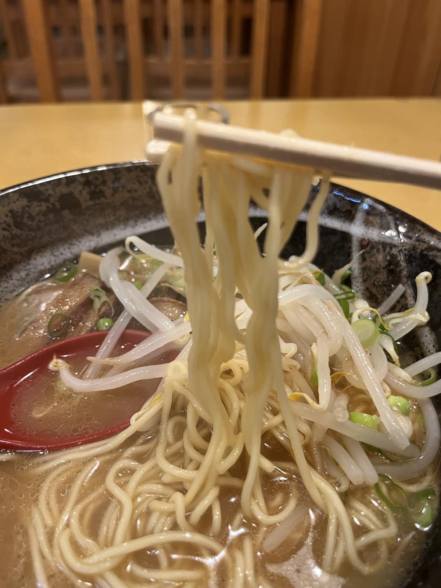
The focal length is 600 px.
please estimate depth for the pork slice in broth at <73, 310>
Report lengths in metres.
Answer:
Maybe 0.283 metres.
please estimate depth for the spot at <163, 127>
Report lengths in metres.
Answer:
Maybe 0.172 metres.
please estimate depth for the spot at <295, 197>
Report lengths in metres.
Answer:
Maybe 0.184 metres.
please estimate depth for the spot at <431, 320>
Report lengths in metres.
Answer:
Maybe 0.250 metres.
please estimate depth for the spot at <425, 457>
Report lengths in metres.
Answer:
Maybe 0.227 metres.
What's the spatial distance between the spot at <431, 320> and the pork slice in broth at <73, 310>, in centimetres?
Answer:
About 16.2 centimetres apart.
